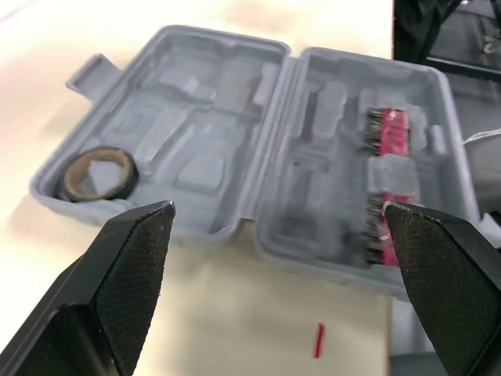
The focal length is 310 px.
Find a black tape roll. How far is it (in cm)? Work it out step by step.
Pixel: (68, 191)
Endpoints: (60, 176), (137, 171)
Apparent size = sqrt((137 - 60)**2 + (176 - 171)**2) = 77 px
True size ~ 4.5 cm
Distance from the camera = focal length * true size / apparent size = 310 * 4.5 / 77 = 18.1 cm
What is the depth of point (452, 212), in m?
0.19
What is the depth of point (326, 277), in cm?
15.5
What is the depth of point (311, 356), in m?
0.15
